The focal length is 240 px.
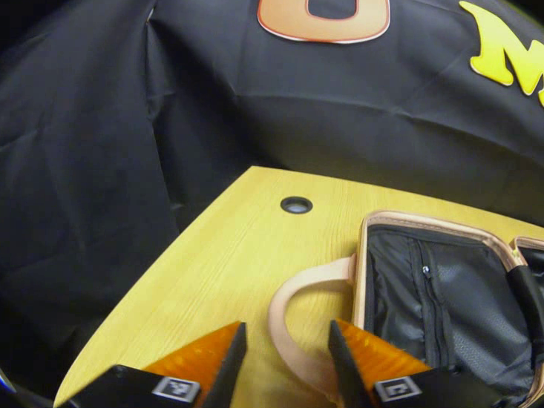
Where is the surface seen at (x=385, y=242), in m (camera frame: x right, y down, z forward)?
(0.124, 0.046, 0.232)

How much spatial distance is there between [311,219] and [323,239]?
47mm

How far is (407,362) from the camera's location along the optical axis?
7.0cm

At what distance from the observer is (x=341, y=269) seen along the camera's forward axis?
0.710 feet

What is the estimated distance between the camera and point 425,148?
14.78 inches

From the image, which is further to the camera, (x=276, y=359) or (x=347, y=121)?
(x=347, y=121)

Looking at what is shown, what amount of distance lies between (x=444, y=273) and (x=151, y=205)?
1.750ft

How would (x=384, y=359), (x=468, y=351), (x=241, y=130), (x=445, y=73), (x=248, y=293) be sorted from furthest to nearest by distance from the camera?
(x=241, y=130), (x=445, y=73), (x=248, y=293), (x=468, y=351), (x=384, y=359)

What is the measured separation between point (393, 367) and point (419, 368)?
0.013 m

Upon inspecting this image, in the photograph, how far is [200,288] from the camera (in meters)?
0.216

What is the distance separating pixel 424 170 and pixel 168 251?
477mm

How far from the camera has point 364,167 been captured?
0.443 meters

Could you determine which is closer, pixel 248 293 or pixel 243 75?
pixel 248 293

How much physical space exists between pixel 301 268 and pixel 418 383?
20.1 centimetres

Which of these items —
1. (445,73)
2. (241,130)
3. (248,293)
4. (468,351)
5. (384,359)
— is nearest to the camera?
(384,359)

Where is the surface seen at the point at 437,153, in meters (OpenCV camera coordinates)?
(0.319, -0.124, 0.370)

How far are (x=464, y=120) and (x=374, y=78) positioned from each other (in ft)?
0.645

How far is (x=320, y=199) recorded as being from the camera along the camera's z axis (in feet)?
1.283

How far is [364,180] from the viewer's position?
45.9 cm

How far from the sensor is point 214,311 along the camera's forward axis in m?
0.193

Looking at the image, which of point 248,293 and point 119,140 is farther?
point 119,140

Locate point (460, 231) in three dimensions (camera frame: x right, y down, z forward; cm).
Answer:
(24.1, 3.3, 23.0)

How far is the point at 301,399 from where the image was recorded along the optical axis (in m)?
0.116
